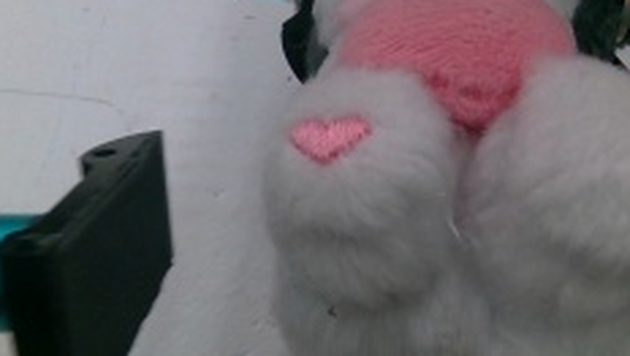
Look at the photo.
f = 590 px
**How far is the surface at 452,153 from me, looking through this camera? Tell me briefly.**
I'd say 5.0 centimetres.

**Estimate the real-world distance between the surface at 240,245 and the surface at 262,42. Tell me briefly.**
It comes to 10.4 centimetres.

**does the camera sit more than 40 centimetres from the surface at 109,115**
no

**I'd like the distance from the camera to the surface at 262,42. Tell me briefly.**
28.2 centimetres or so.

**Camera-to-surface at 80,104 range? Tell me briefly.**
Depth: 27.2 centimetres.

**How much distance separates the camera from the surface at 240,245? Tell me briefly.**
Its depth is about 23.4 centimetres.

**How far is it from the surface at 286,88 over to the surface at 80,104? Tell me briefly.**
It's about 9.6 centimetres.

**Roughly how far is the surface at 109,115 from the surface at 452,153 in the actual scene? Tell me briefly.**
~24.4 centimetres

